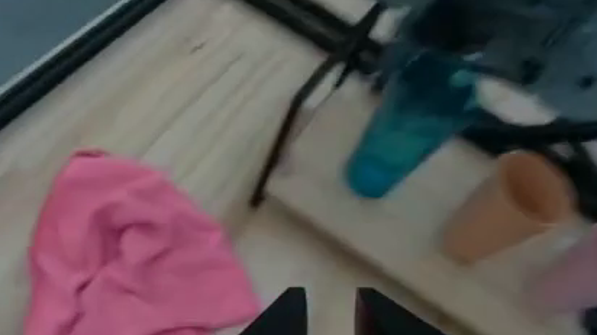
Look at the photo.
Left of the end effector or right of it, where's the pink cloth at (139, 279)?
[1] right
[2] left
2
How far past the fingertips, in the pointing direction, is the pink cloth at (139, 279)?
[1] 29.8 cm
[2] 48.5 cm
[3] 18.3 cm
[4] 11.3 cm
1
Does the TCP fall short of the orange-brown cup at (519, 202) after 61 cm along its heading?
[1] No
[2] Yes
1
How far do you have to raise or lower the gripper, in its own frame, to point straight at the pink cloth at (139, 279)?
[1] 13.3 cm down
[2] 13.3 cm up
1
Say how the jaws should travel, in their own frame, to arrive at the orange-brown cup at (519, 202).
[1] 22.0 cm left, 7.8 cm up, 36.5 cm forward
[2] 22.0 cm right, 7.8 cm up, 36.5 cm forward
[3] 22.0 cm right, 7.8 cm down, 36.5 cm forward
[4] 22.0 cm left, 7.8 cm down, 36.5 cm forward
3
